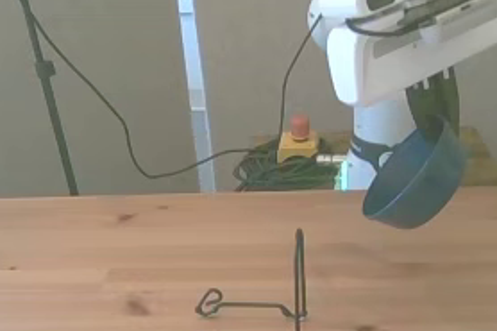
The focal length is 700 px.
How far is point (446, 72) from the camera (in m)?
0.695
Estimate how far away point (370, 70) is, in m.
0.642
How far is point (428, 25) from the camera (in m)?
0.666
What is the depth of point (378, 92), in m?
0.652
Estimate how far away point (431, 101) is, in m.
0.695
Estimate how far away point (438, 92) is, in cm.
70.1
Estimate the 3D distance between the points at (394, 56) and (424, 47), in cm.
3.7
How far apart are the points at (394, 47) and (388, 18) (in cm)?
3.1
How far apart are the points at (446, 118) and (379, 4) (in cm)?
15.1
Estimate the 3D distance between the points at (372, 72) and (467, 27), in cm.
12.0
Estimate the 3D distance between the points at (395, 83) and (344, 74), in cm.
5.3
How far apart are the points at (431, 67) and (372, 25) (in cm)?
8.7
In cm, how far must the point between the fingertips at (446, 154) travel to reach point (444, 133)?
3.1
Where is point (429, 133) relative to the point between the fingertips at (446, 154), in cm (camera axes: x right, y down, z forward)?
-2.0, -2.0, -1.7
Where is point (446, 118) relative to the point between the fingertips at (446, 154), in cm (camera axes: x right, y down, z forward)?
-0.6, -3.3, -2.4
